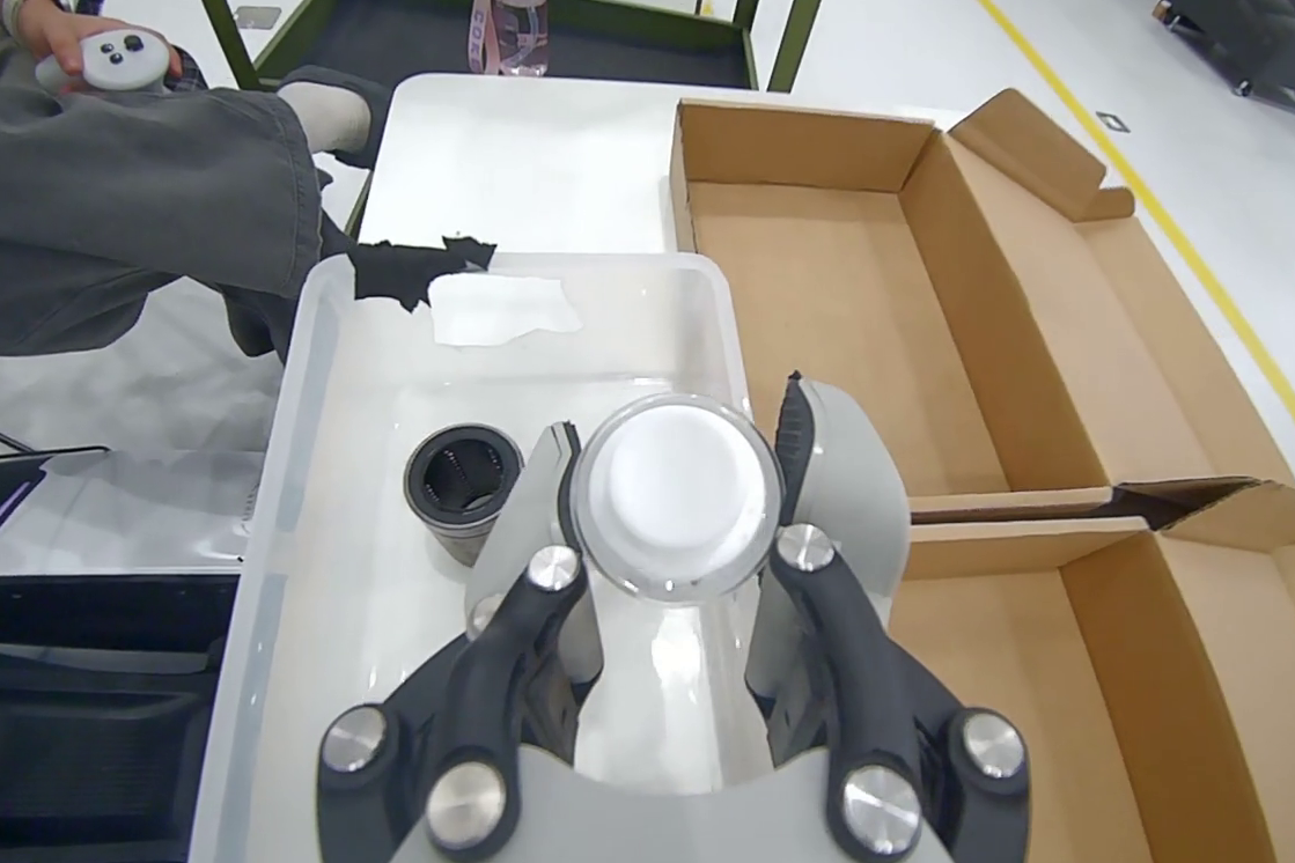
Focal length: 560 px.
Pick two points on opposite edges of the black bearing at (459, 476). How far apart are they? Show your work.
Real size ≈ 5.2 cm
Edge pixels: (430, 531), (487, 426)
Size in the image = √((487 − 430)² + (531 − 426)²) = 119 px
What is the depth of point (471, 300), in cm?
28.5
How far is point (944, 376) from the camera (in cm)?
39.4
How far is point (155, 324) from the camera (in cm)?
92.1
